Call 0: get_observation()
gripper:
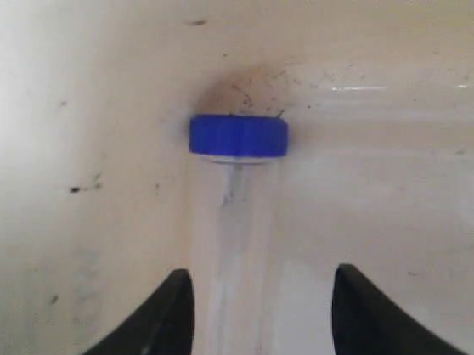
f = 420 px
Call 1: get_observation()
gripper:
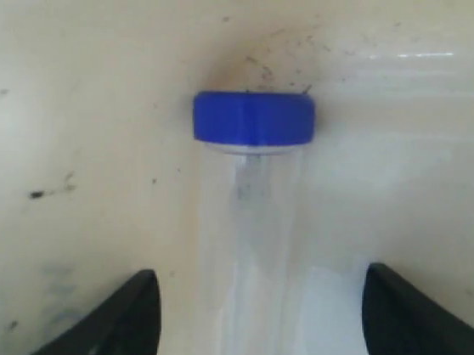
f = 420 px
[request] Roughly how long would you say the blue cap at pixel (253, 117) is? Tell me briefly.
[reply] Best guess, 3.1 centimeters.
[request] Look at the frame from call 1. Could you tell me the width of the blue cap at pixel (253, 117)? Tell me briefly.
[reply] Looks like 1.2 centimeters.
